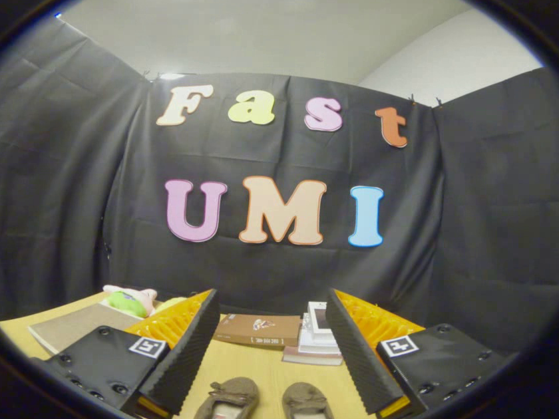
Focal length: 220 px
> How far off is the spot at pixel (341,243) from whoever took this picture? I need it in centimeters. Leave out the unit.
92.2
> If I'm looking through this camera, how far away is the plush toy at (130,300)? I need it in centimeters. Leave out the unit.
53.2
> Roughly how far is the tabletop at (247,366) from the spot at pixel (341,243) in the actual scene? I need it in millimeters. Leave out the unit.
684
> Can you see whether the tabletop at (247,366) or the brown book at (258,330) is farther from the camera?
brown book
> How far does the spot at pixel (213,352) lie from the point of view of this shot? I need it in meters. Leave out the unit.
0.461
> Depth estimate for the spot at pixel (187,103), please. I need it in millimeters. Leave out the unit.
1064
